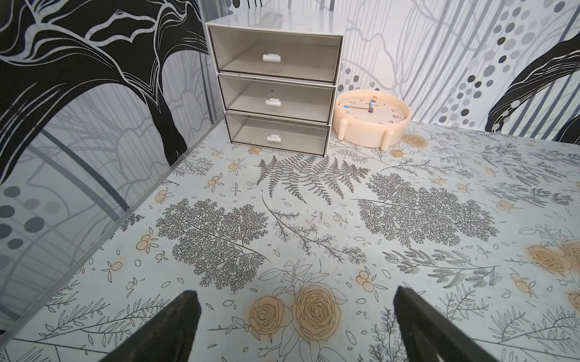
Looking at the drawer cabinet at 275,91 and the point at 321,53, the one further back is the drawer cabinet at 275,91.
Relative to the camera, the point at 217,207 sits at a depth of 24.6 cm.
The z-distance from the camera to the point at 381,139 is 32.2 cm.
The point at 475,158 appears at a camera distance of 33.0 cm.
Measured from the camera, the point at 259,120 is 29.5 cm away.
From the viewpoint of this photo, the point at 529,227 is 24.2 cm away.
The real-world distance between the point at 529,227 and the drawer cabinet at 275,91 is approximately 34.5 cm.
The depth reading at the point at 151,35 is 28.8 cm.
